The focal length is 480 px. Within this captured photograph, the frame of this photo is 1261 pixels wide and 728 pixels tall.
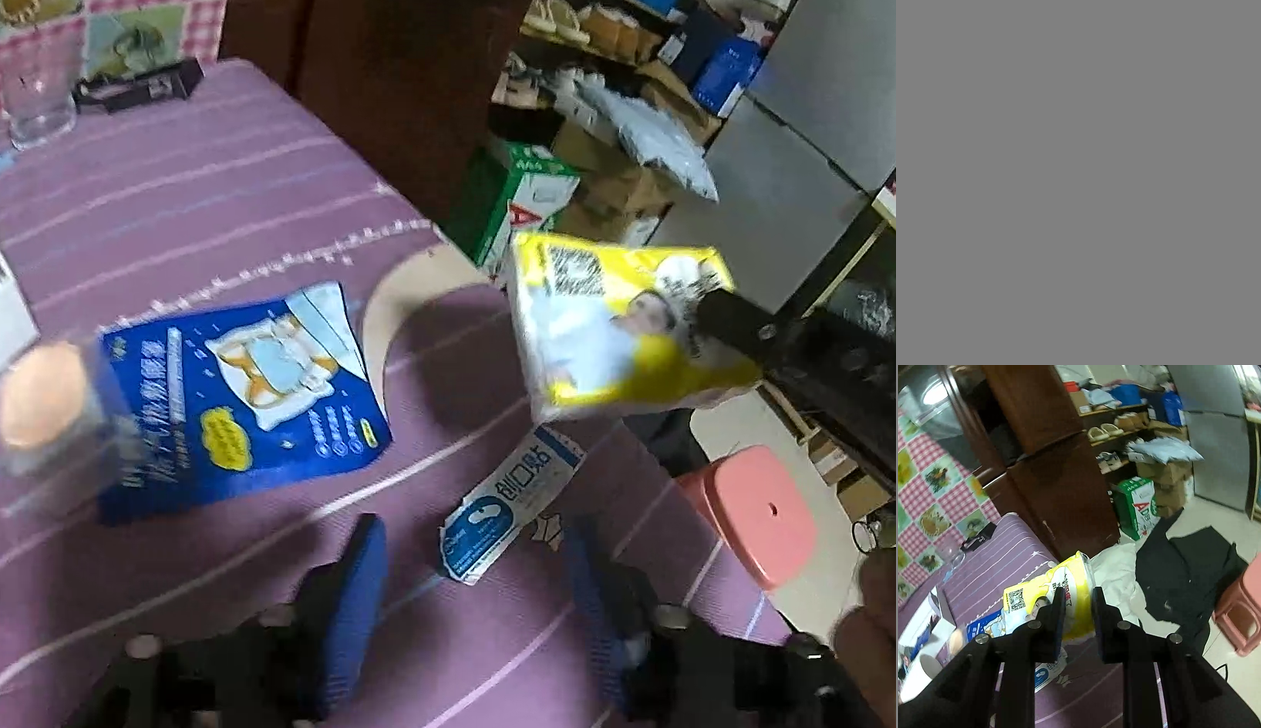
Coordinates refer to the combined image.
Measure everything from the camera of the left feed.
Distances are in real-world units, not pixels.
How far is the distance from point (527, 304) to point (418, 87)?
2.206ft

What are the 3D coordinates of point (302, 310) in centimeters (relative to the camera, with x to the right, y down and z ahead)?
(-6.9, -2.6, 21.7)

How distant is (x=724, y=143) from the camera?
3.616 feet

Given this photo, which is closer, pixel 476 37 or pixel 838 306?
pixel 476 37

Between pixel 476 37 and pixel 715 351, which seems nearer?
pixel 715 351

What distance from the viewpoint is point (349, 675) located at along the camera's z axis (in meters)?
0.07

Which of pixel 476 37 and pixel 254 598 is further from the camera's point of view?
pixel 476 37

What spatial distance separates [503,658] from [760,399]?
4.835 ft

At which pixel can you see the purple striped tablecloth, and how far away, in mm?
(193, 180), 274 mm

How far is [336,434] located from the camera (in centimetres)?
18.3

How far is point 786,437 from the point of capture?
1.18m

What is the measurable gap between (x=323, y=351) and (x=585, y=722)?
0.614 ft

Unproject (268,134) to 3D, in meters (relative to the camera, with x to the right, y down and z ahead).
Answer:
(-0.147, -0.189, 0.334)

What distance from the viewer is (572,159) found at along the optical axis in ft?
3.40

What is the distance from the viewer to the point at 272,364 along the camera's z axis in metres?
0.19

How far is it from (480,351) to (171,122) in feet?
1.12

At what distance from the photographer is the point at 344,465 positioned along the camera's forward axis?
179mm

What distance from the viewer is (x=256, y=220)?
0.26 m
